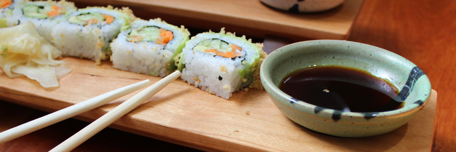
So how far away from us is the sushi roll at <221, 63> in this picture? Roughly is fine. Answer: 23 cm
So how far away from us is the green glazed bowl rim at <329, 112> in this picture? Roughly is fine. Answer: 17 cm
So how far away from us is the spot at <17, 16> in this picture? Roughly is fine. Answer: 30 cm
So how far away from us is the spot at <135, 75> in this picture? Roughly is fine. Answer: 26 cm
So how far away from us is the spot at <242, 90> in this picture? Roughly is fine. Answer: 24 cm
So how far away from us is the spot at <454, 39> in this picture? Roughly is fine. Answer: 33 cm
